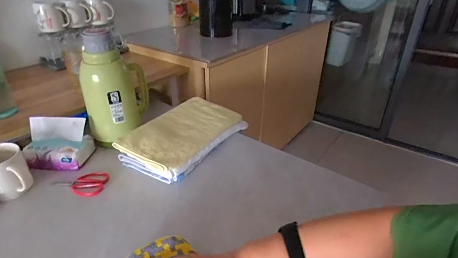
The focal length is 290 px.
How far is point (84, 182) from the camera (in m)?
0.637
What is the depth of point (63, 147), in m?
0.647
